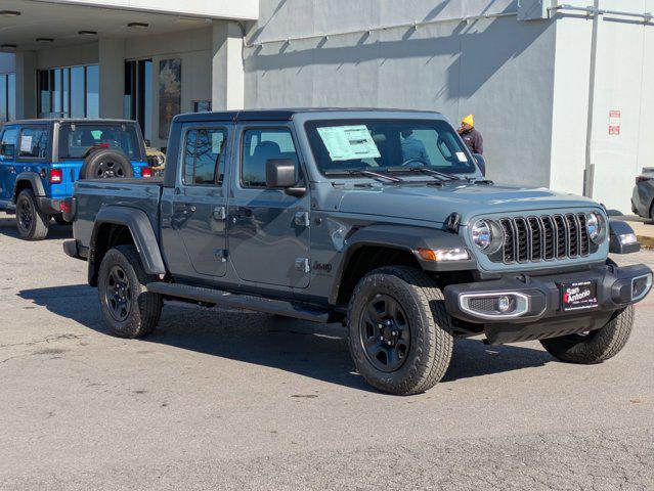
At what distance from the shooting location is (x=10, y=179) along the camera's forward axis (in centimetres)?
1728

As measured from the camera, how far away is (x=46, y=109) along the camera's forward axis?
136 ft

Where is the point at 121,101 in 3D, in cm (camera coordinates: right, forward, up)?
(-680, 3500, 476)

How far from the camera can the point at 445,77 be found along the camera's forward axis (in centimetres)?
2242

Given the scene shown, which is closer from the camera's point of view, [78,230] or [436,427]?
[436,427]

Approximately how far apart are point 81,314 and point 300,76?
1722cm

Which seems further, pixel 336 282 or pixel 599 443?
pixel 336 282

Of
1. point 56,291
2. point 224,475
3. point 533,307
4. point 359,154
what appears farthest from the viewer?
point 56,291

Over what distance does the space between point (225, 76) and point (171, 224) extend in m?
20.3

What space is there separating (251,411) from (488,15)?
640 inches

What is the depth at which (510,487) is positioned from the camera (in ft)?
16.4

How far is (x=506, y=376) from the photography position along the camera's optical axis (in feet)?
24.1

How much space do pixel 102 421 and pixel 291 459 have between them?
137 centimetres

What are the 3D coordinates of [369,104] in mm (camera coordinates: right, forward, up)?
(987, 24297, 3231)

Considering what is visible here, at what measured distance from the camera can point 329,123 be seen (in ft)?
25.1

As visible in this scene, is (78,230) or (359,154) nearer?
(359,154)

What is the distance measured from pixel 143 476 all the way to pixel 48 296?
20.6 ft

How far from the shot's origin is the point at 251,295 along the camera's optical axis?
7.83 meters

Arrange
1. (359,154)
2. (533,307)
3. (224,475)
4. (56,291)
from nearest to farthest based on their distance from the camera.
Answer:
(224,475) → (533,307) → (359,154) → (56,291)

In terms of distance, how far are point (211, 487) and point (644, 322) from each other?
5818mm

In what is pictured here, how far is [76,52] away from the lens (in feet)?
124

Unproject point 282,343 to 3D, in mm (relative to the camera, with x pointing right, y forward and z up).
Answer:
(-360, 8656, -800)

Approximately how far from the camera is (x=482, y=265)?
21.1 ft
